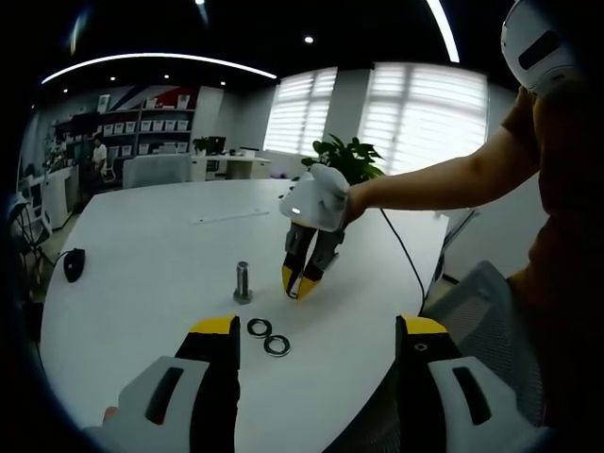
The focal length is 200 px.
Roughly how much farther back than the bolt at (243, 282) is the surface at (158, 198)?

Approximately 1.2 feet

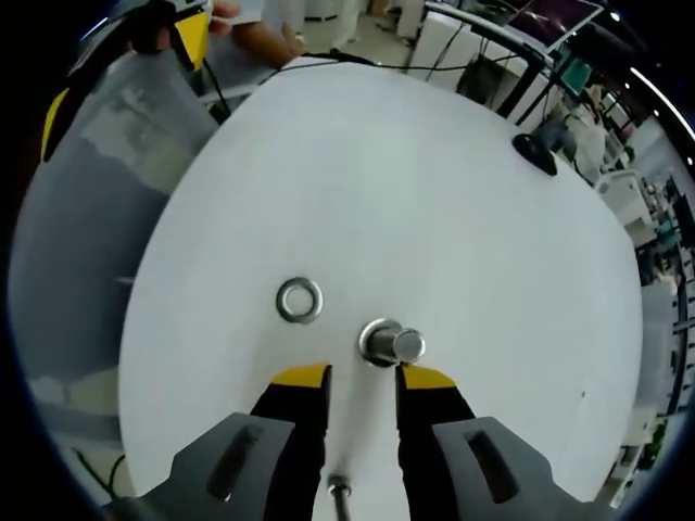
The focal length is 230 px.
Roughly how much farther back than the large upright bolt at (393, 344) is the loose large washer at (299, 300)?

Approximately 0.2 feet

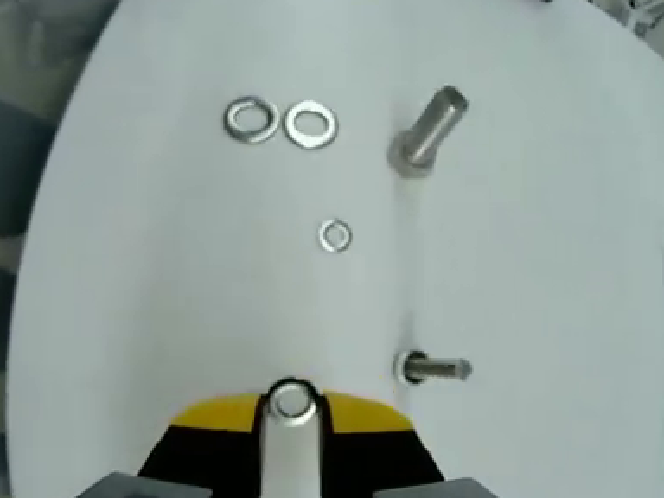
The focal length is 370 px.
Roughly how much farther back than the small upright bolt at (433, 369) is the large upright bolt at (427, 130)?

Approximately 0.1 feet

